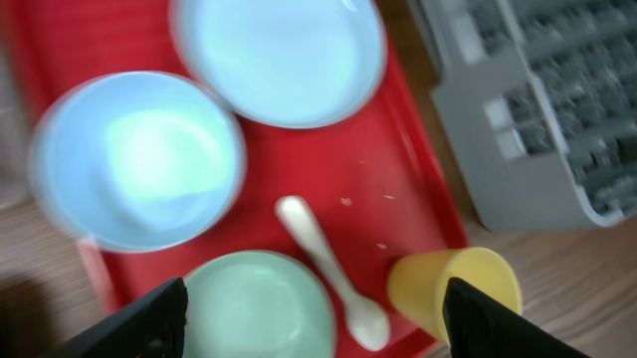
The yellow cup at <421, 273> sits 175 mm from the gripper's fingertips.
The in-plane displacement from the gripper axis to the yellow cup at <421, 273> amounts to 79 mm right and 101 mm down.
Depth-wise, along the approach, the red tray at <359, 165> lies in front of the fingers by 209 mm.
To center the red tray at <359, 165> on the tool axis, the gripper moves 39 mm right and 50 mm down.
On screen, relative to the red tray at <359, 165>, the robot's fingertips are lower.
